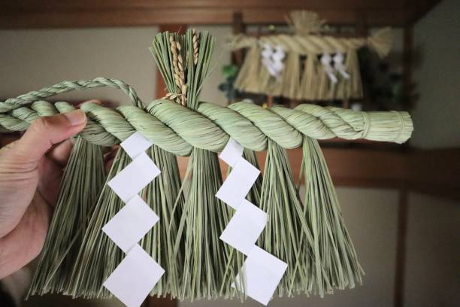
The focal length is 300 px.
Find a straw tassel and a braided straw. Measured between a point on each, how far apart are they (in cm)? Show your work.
Straw tassel: at (70, 217), depth ≈ 33.0 cm
Braided straw: at (178, 71), depth ≈ 30.6 cm
Difference in the image plane ≈ 19.5 cm
Depth difference = 33.0 − 30.6 = 2.4 cm
Total distance = √(difference in the image plane² + depth difference²) = √(19.5² + 2.4²) = 19.6 cm
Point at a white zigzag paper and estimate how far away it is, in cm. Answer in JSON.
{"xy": [247, 227], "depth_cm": 30.4}
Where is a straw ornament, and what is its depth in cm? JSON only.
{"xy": [307, 62], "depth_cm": 74.9}
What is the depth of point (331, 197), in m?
0.32
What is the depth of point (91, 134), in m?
0.31
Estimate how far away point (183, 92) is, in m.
0.30
